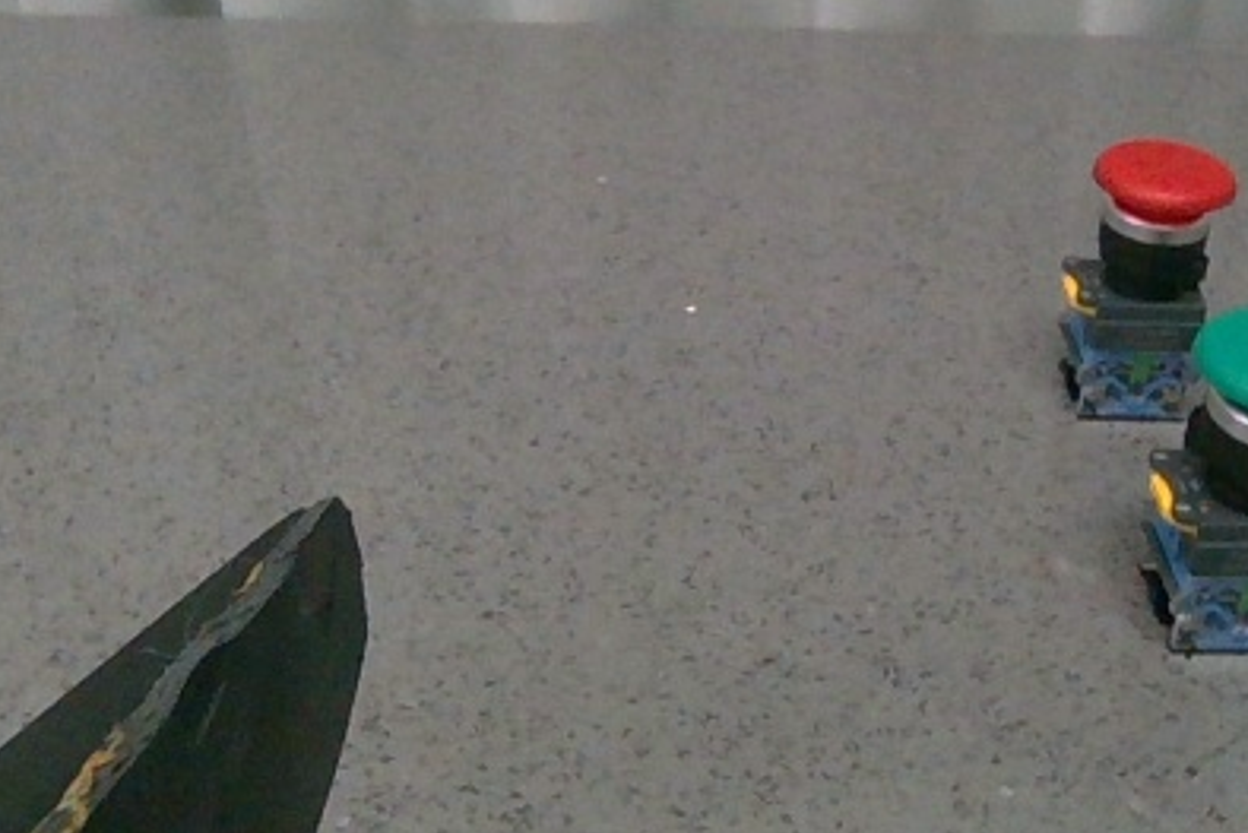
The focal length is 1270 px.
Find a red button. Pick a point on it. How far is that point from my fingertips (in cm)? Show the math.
Where the fingertips would meet: pixel (855, 495), depth ≈ 10.2 cm
Red button: pixel (1160, 182), depth ≈ 33.6 cm
Forward = object depth - fingertip depth = 33.6 - 10.2 = 23.4 cm
Right of the fingertips ≈ 10.5 cm
Down from the fingertips ≈ -4.1 cm
Straight-line distance = √(forward² + right² + down²) = √(23.4² + 10.5² + (-4.1)²) = 26.0 cm
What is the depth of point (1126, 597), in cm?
30.4
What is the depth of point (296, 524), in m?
0.091
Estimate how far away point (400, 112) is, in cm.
56.6
